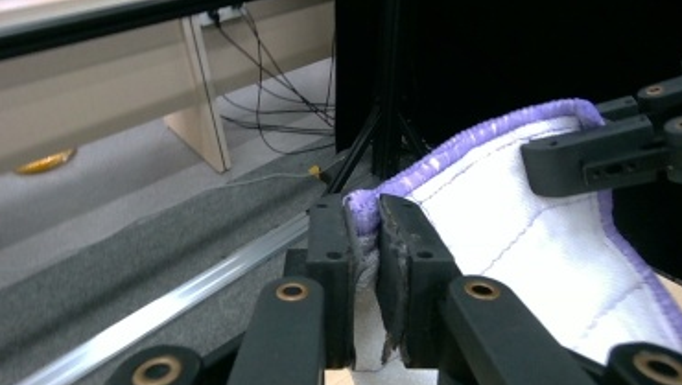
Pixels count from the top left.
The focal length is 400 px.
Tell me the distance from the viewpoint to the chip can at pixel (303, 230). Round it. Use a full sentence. I don't see a chip can.
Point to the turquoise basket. I can't tell, because I don't see any turquoise basket.
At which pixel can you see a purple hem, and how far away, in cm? (364, 203), 13 centimeters
